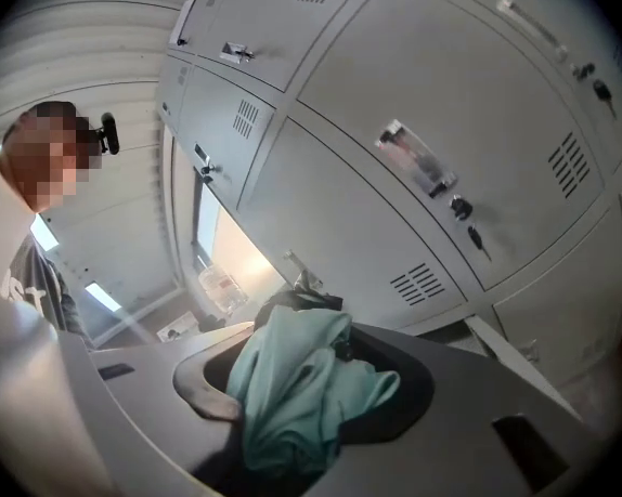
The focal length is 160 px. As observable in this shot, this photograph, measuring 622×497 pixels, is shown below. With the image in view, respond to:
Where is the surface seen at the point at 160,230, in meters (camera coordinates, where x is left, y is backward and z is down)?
(2.277, -1.957, -0.254)

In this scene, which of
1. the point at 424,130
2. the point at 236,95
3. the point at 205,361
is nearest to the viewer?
the point at 205,361

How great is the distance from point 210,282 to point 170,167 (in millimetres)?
1361

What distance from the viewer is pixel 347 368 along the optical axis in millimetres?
64

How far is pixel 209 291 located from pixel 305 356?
1546 millimetres

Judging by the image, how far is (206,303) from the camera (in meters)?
3.321

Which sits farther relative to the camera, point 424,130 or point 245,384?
point 424,130

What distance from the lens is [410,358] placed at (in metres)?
0.057

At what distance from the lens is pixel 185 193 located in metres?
1.785

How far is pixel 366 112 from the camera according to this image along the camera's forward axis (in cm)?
16.1

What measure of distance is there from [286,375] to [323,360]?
0.017 m

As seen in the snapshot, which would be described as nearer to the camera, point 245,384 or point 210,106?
point 245,384

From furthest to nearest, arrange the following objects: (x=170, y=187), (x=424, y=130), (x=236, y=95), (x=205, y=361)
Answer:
1. (x=170, y=187)
2. (x=236, y=95)
3. (x=424, y=130)
4. (x=205, y=361)

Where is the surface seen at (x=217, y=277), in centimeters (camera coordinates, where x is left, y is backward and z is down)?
(82.3, -132.1, 26.4)

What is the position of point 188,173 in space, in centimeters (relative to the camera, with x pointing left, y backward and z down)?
(149.2, -159.0, -89.2)

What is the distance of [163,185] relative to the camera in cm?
145.9

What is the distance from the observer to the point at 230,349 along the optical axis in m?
0.066

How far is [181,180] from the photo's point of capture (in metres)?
1.591

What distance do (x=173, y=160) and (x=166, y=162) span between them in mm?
86

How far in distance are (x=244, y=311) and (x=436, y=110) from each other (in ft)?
4.787

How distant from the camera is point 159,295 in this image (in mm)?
2943

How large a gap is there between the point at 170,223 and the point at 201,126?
235.3cm
